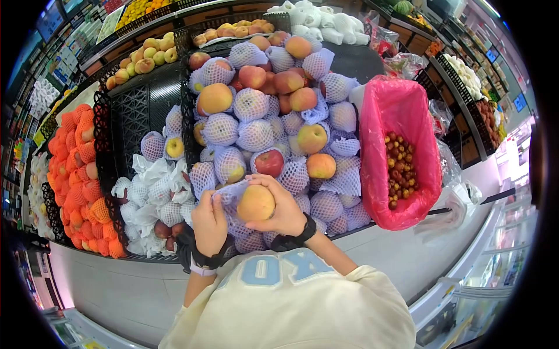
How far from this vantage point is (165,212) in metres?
0.465

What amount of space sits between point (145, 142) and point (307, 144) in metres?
0.454

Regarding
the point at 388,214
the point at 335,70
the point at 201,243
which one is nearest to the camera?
the point at 201,243

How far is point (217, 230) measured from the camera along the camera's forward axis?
285 mm

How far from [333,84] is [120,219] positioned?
2.614 feet

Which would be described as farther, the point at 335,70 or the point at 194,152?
the point at 335,70

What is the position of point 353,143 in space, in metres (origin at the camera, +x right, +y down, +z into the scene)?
(0.207, -0.053, 0.408)

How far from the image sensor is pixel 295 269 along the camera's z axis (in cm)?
24.5

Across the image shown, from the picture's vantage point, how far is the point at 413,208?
0.407 meters

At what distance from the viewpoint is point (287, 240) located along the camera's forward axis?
0.318 meters

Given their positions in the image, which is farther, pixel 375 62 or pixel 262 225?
pixel 375 62

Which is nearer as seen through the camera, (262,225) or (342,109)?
(262,225)

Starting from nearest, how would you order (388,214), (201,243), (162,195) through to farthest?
(201,243) → (388,214) → (162,195)

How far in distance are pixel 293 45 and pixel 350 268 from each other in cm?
60.0

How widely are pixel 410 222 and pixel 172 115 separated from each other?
79.7cm

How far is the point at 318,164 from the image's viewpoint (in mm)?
430

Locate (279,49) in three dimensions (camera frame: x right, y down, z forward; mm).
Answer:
(27, -335, 442)

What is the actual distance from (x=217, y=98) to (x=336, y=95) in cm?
29.9

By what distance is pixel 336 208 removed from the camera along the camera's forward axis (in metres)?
0.429

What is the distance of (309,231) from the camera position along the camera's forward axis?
1.019 ft

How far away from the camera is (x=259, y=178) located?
32.8 cm

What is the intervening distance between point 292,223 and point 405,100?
0.540m

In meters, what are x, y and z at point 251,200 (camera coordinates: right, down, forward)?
(-0.030, 0.061, 0.294)
